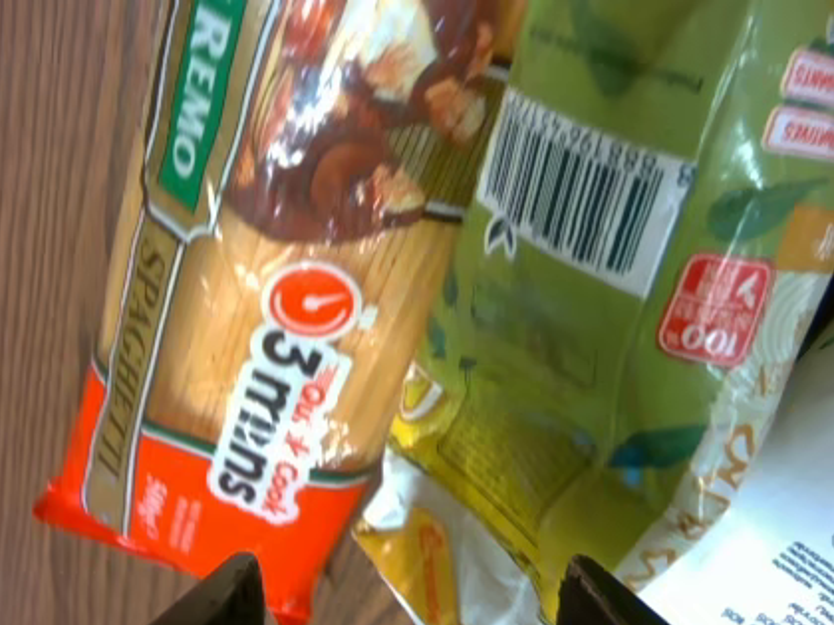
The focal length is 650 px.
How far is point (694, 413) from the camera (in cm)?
10.2
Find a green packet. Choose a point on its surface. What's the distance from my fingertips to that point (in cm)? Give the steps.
Where the fingertips would meet: pixel (405, 591), depth ~ 9.5 cm
Green packet: pixel (697, 139), depth ~ 8.9 cm
Forward = object depth - fingertip depth = 8.9 - 9.5 = -0.6 cm
Right of the fingertips ~ 4.1 cm
Down from the fingertips ~ -6.5 cm
Total distance = sqrt(forward**2 + right**2 + down**2) = sqrt((-0.6)**2 + 4.1**2 + (-6.5)**2) = 7.7 cm
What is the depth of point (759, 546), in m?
0.135
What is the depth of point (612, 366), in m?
0.107
